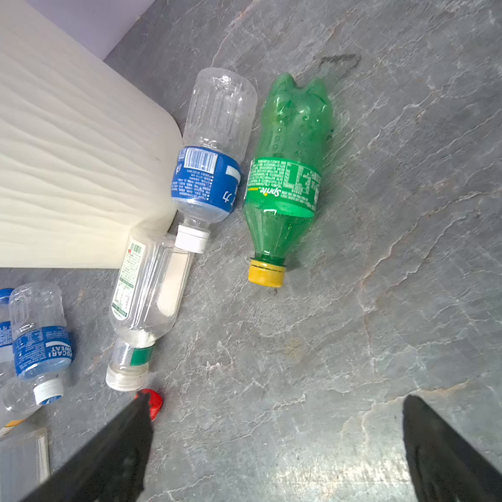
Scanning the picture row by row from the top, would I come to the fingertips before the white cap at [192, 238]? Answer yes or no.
no

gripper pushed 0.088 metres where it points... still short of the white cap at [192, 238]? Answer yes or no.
yes

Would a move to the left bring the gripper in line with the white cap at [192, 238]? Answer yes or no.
yes

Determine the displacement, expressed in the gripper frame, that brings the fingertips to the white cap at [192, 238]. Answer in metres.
0.078 metres left / 0.031 metres down / 0.194 metres forward

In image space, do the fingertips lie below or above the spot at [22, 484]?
above

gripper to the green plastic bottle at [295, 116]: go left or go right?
right

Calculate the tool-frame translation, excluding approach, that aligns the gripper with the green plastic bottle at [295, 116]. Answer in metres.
0.018 metres right / 0.071 metres up

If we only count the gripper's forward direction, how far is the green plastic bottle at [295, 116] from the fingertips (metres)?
around 0.183 metres

